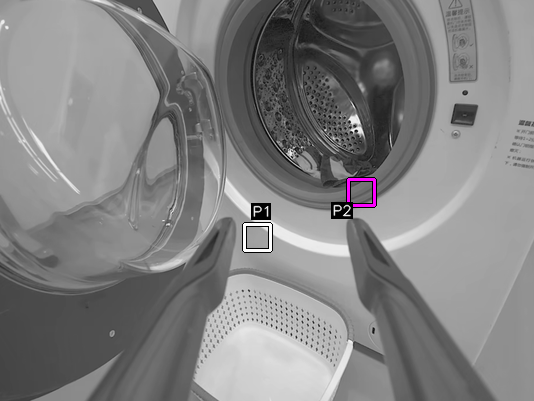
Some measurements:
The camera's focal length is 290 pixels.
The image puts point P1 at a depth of 0.525m.
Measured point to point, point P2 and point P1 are 0.223m apart.
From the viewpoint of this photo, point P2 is 0.371m away.
